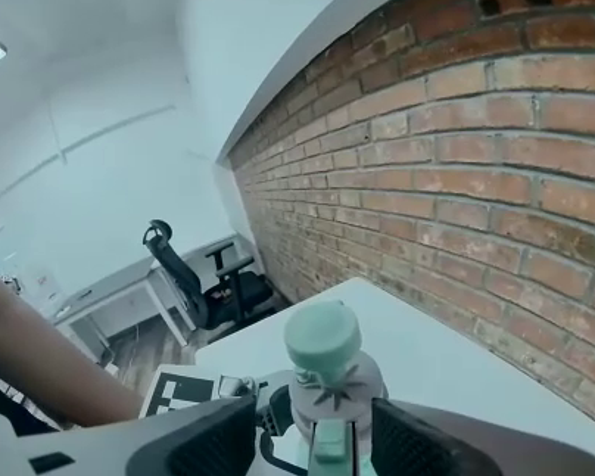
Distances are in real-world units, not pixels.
line length the spot at pixel (181, 313) to the spot at pixel (201, 233)	2.8 feet.
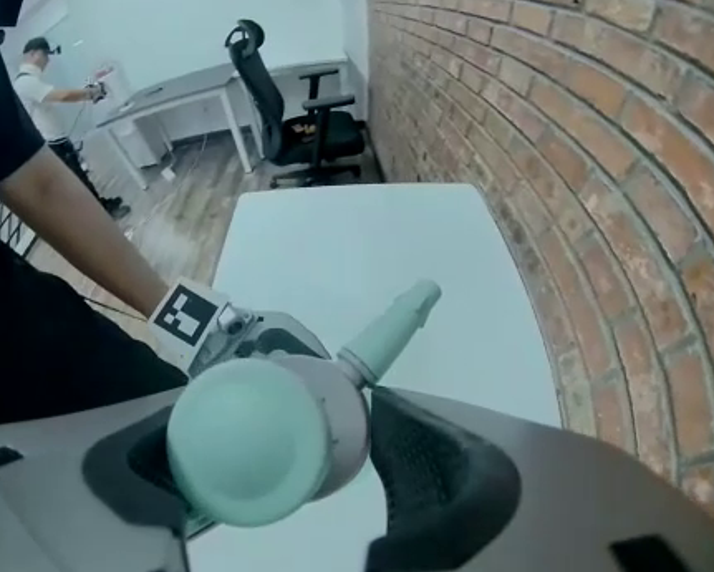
line length the spot at pixel (512, 267) to the spot at pixel (158, 174)	9.1 feet.
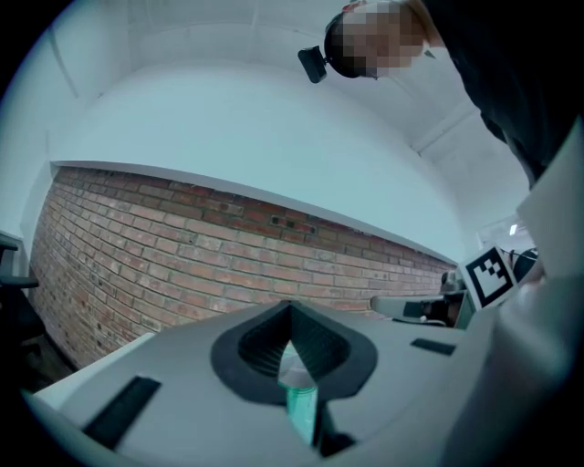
line length the spot at pixel (282, 198) to the spot at pixel (276, 297)	1.3 feet.
